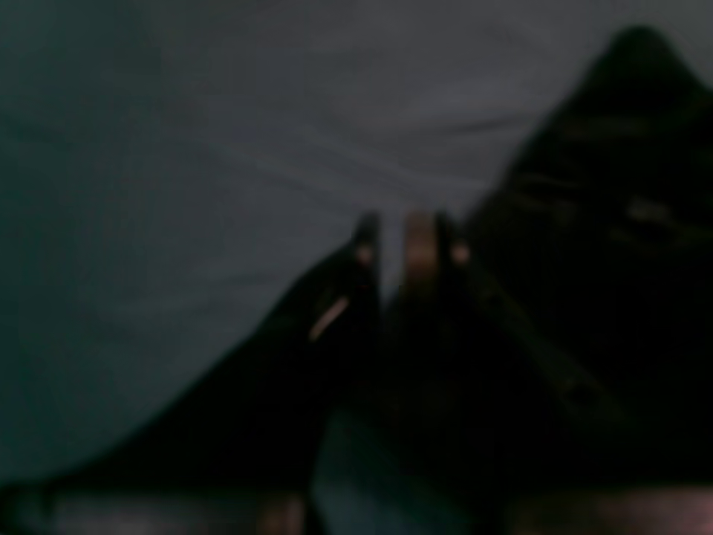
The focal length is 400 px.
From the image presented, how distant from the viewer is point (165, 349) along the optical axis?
0.147m

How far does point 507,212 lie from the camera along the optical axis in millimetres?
151

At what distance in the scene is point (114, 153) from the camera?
148 mm

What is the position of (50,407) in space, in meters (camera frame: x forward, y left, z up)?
(0.144, 0.099, -0.046)

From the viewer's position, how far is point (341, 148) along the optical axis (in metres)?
0.155

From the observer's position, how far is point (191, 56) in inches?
6.01

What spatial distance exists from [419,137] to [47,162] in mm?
127

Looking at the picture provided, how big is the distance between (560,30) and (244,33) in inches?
5.02

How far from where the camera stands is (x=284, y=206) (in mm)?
153

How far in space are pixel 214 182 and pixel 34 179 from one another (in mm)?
55

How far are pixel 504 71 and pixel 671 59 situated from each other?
7.8cm

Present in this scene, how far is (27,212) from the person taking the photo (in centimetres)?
14.5

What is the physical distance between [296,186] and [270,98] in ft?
0.111

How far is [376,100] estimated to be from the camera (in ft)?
0.513

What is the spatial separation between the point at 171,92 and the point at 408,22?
0.092m

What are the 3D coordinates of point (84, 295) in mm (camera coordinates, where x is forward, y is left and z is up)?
(145, 89, -9)

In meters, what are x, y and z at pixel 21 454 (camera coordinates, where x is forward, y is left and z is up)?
(0.144, 0.108, -0.061)

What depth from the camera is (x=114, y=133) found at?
14.8 centimetres
